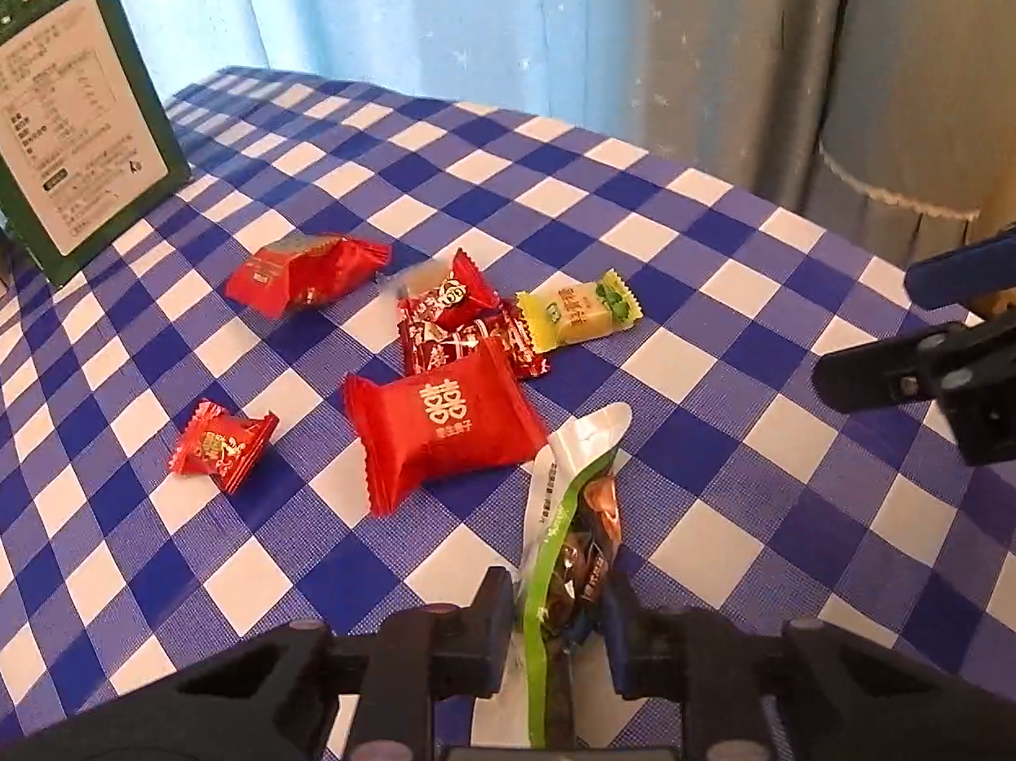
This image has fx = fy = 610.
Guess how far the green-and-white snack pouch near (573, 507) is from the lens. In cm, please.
16.2 centimeters
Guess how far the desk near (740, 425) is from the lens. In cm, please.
21.4 centimeters
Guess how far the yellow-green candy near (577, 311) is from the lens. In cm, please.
23.3 centimeters
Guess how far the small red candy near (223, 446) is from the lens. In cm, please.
19.9 centimeters
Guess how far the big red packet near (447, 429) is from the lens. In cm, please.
19.0 centimeters
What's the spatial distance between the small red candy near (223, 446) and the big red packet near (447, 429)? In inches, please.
3.5 inches
